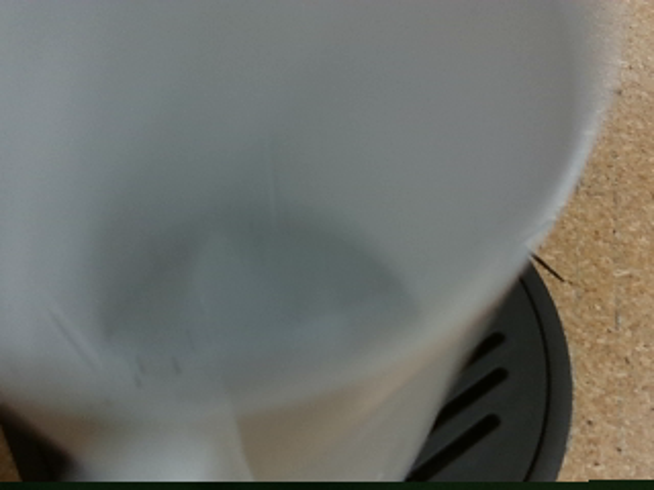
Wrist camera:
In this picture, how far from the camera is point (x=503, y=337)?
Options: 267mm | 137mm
137mm
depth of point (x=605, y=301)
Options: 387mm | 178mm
178mm
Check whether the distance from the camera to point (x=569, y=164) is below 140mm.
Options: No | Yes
No
